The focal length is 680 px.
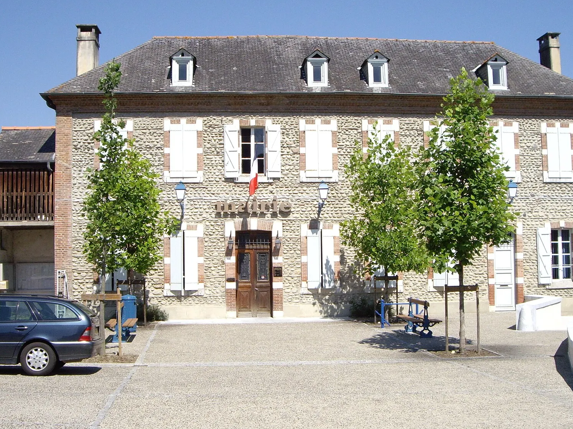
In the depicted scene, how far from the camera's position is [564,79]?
21.0m

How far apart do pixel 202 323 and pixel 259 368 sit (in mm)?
7170

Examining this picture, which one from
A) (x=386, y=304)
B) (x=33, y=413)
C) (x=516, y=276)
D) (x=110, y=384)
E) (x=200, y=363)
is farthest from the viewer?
(x=516, y=276)

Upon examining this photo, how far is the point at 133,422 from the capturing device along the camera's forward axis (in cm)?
745

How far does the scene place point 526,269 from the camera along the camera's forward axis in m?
19.9

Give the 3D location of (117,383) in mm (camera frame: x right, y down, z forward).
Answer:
(-2382, 2385, 9729)

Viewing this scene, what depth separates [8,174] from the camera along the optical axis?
21.4 metres

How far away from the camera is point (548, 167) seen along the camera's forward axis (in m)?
20.1

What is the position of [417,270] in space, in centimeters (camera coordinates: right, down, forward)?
(318, 135, 1637)

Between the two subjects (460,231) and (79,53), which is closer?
(460,231)

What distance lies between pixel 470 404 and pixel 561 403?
112cm

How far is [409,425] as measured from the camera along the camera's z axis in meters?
7.26

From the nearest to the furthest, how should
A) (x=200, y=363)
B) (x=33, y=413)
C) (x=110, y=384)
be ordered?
(x=33, y=413) < (x=110, y=384) < (x=200, y=363)

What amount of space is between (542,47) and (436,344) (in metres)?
13.3

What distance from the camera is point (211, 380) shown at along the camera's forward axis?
1004cm

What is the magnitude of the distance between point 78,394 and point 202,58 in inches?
533

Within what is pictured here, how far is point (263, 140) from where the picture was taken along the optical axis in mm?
19271

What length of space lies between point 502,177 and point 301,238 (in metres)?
7.83

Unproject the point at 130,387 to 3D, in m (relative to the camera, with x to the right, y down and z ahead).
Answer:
(-2.13, 2.37, 9.47)

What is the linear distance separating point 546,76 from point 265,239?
1042 centimetres

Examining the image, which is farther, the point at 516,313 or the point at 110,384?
the point at 516,313

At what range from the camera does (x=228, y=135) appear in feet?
62.1

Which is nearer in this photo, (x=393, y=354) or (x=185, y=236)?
(x=393, y=354)
